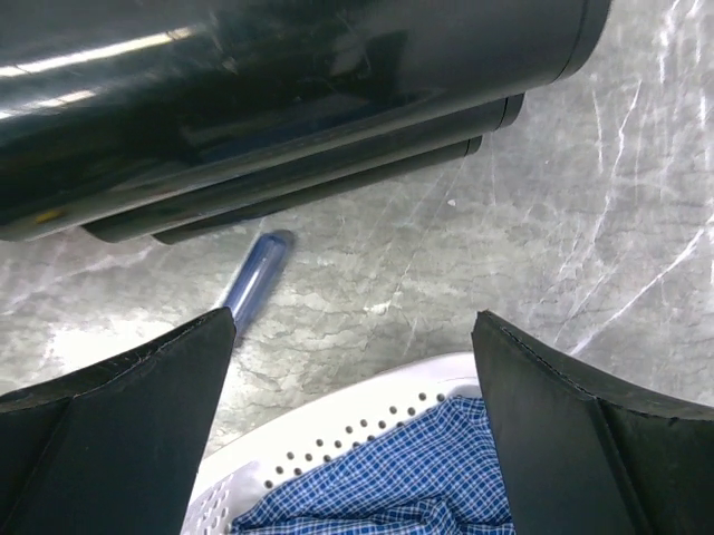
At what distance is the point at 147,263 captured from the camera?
287 millimetres

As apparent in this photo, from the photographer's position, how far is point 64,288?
0.939ft

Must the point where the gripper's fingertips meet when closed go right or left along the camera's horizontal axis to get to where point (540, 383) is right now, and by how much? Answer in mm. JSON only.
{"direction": "right", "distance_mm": 41}

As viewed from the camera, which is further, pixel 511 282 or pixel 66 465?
pixel 511 282

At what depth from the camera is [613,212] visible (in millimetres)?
294

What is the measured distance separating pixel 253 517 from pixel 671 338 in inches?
11.86

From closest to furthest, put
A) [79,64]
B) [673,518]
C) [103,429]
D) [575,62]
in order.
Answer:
[673,518] → [103,429] → [79,64] → [575,62]

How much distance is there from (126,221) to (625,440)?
0.184 meters

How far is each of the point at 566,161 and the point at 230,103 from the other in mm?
247

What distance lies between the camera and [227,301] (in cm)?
27.7

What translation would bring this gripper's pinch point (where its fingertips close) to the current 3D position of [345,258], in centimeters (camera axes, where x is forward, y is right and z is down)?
(14.1, -0.8, -2.3)

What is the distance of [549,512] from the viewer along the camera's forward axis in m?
0.086

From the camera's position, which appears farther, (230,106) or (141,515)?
(230,106)

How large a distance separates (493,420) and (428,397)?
170 millimetres

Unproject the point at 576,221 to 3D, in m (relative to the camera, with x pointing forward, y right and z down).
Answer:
(0.293, 0.142, -0.030)

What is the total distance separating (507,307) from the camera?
294 millimetres

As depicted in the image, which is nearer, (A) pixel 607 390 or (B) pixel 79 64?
(A) pixel 607 390

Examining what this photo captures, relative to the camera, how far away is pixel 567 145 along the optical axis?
0.291m

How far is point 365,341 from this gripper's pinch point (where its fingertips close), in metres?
0.147

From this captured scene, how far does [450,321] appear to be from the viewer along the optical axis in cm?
29.3

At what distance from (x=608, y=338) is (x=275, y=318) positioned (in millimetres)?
226

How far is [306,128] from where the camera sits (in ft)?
0.416

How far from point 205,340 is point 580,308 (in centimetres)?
25.6

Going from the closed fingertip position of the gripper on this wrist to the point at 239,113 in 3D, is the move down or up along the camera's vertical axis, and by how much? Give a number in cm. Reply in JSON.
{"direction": "up", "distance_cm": 5.9}

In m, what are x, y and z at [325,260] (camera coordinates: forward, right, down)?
(0.290, -0.026, -0.003)

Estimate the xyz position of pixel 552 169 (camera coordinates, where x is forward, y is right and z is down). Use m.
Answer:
(0.292, 0.125, -0.064)

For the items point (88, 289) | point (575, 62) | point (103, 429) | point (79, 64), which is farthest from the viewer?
point (88, 289)
